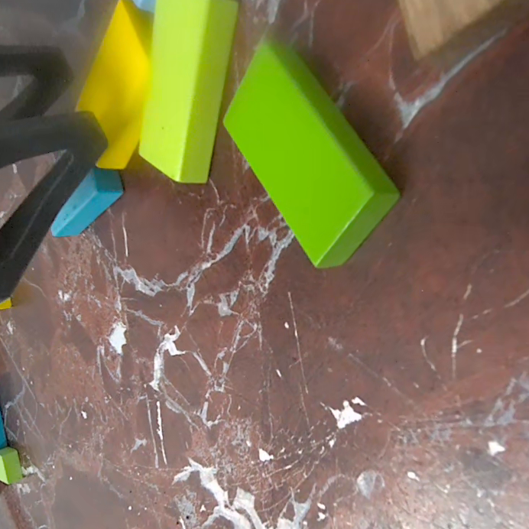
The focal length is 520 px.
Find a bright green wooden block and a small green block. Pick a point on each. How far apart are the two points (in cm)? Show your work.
Bright green wooden block: pixel (321, 175), depth: about 15.0 cm
Small green block: pixel (5, 471), depth: about 44.1 cm
Difference across the image: about 29.4 cm
Depth difference = 44.1 - 15.0 = 29.1 cm
Distance = sqrt(difference across the image^2 + depth difference^2) = sqrt(29.4^2 + 29.1^2) = 41.4 cm
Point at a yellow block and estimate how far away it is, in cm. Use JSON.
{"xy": [118, 82], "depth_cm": 21.5}
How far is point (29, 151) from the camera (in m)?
0.193
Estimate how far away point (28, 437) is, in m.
0.421
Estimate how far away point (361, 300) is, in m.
0.167
